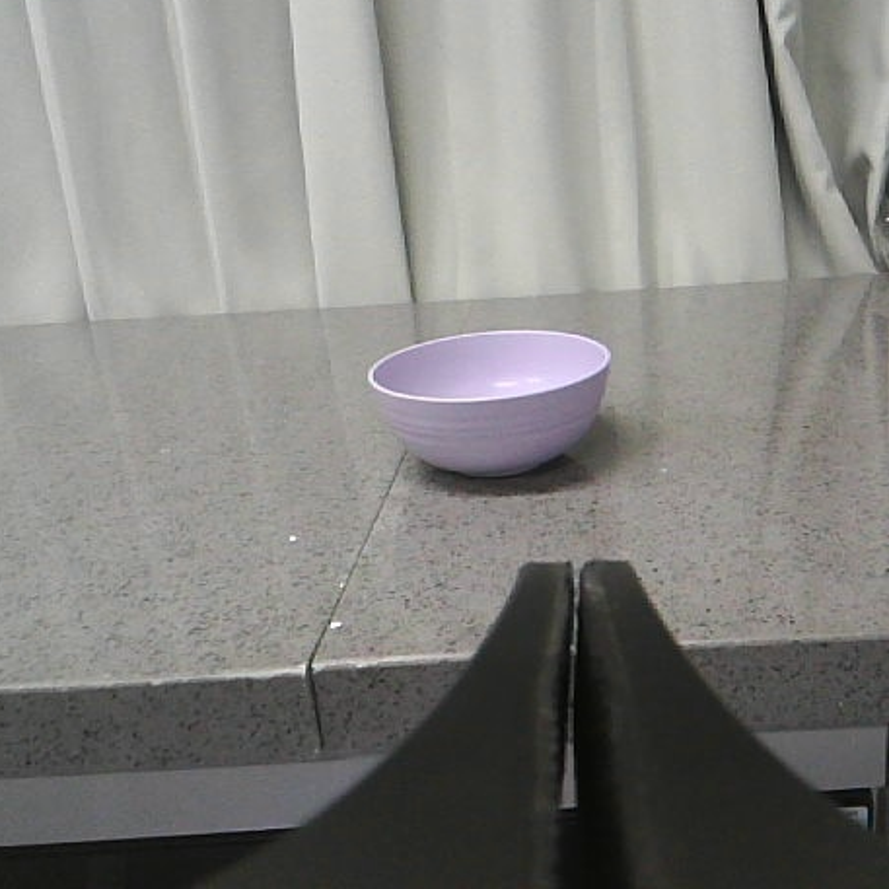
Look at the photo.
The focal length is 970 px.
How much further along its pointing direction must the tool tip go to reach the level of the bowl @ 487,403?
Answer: approx. 13 inches
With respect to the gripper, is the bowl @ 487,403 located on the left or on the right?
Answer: left
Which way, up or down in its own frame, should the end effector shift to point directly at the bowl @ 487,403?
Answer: down
